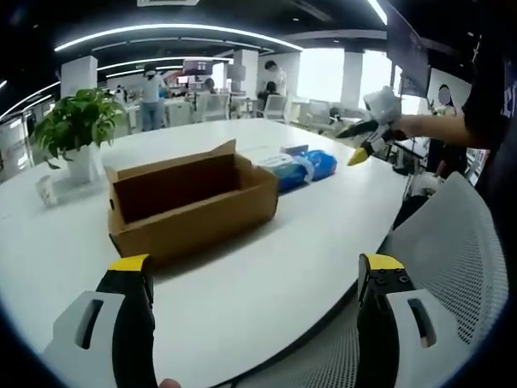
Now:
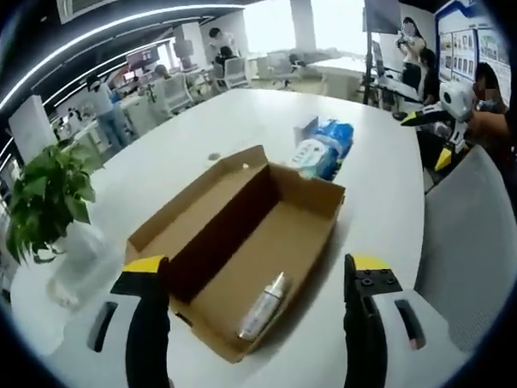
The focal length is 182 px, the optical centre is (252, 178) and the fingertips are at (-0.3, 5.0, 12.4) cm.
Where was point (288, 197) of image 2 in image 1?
[244, 187]
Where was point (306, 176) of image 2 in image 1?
[255, 164]
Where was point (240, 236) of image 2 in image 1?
[191, 197]
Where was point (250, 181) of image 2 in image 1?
[213, 158]
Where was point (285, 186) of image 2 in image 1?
[243, 176]
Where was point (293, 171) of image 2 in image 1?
[248, 161]
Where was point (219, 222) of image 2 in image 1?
[178, 173]
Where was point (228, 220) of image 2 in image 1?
[185, 177]
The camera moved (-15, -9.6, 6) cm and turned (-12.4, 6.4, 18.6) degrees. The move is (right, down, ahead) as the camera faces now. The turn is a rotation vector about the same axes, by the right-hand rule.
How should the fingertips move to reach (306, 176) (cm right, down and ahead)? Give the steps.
Match in image 1: (255, 164)
Lens distortion: small
Without the rotation = (255, 164) rotated by (12.4, -6.4, -18.6) degrees = (223, 127)
Disparity in x = 223 - 306 = -83 px
Pixels from centre = 223 - 252 = -29 px
Depth = (focal length * move right - pixels from centre * move ahead) / disparity = (182 * (-15) - (-29) * 6) / (-83) = (-2730 - (-174)) / (-83) = -2556 / (-83) = 30.8 cm
Right of the camera ≈ 9.4 cm
Down from the camera ≈ -0.5 cm
From the fingertips = (right, down, depth) - fingertips = (9.4, -0.5, 30.8) - (-0.3, 5.0, 12.4) = (9.7, -5.5, 18.4) cm
Would closing now pinch that exact spot? no
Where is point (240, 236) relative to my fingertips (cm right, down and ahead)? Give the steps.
Match in image 1: (191, 197)
Lens distortion: small
Without the rotation = (191, 197) rotated by (12.4, -6.4, -18.6) degrees = (172, 181)
Disparity in x = 172 - 240 = -68 px
Pixels from centre = 172 - 252 = -80 px
Depth = (focal length * move right - pixels from centre * move ahead) / disparity = (182 * (-15) - (-80) * 6) / (-68) = (-2730 - (-480)) / (-68) = -2250 / (-68) = 33.1 cm
Right of the camera ≈ -2.4 cm
Down from the camera ≈ 10.9 cm
From the fingertips = (right, down, depth) - fingertips = (-2.4, 10.9, 33.1) - (-0.3, 5.0, 12.4) = (-2.1, 5.9, 20.7) cm
Would closing now pinch that exact spot? no
